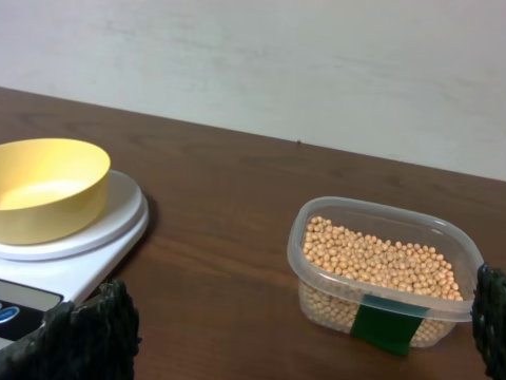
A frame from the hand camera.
1. To group a napkin with the scale near (20, 279), which side of the photo, right or left, should it be placed on?
Left.
2. With sorted(objs, key=lambda o: o.x), would the scale near (20, 279) appear before or after a detection at the image's centre column?
Before.
